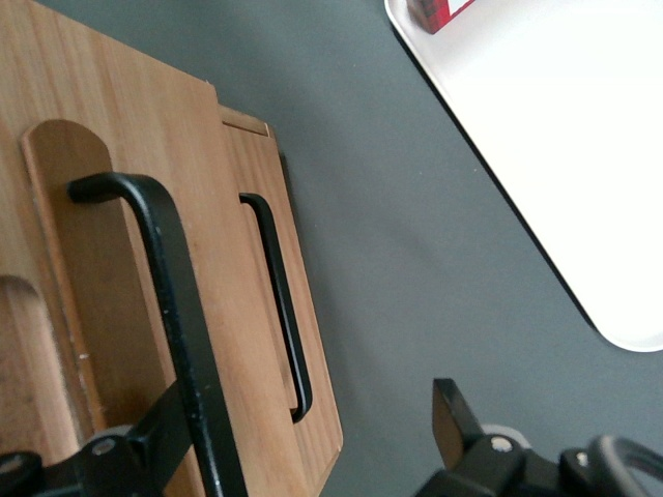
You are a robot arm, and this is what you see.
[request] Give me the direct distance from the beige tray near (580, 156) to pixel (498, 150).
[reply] 6 cm
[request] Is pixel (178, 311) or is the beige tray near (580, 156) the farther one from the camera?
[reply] the beige tray near (580, 156)
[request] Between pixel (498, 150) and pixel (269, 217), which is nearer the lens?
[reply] pixel (269, 217)
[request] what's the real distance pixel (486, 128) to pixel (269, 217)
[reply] 20 cm
